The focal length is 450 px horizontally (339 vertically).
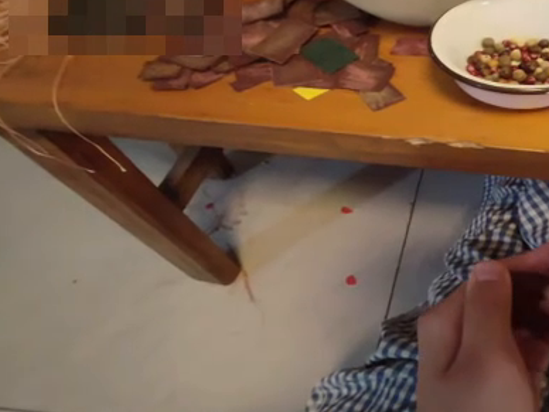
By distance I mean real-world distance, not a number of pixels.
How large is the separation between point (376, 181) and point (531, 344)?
60.7cm

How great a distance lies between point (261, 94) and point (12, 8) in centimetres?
25.7

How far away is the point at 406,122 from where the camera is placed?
27.2 cm

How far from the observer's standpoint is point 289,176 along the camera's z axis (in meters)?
0.850

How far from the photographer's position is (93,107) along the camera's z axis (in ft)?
1.218

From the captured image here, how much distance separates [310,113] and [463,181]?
0.481 metres

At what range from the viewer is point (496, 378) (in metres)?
0.144

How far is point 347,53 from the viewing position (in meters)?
0.320

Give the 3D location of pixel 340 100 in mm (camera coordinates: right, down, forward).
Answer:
(41, -92, 300)

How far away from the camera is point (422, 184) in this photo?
0.729 m

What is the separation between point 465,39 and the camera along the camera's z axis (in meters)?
0.270

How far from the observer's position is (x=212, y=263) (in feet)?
2.322

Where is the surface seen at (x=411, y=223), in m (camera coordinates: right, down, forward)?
(0.209, 0.039, 0.701)

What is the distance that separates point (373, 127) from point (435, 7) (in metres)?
0.116

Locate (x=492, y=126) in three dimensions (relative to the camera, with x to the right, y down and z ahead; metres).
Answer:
(0.126, -0.065, 0.247)

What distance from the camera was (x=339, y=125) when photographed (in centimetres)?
28.9
